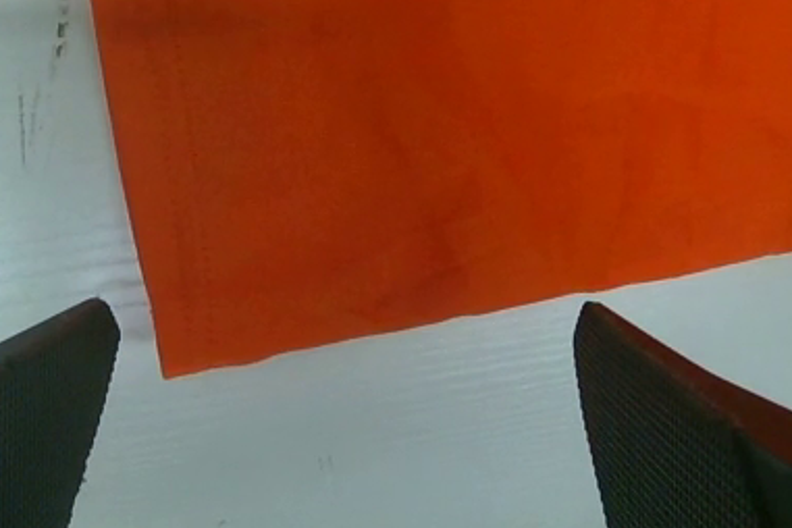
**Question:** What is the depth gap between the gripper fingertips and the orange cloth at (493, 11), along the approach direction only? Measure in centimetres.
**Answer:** 10.5 cm

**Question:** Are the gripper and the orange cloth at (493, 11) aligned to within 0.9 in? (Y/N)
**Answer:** N

